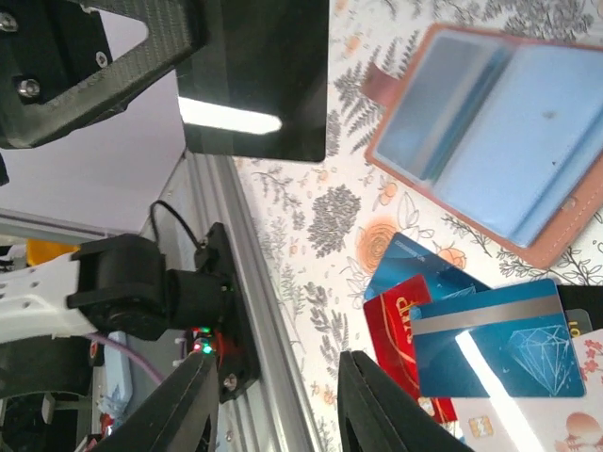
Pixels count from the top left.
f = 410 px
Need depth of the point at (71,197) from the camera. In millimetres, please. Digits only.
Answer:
650
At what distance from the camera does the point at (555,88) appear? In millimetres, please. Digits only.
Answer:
210
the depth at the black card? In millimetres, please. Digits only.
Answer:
132
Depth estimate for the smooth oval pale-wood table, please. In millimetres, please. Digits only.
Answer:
Can't see any smooth oval pale-wood table.
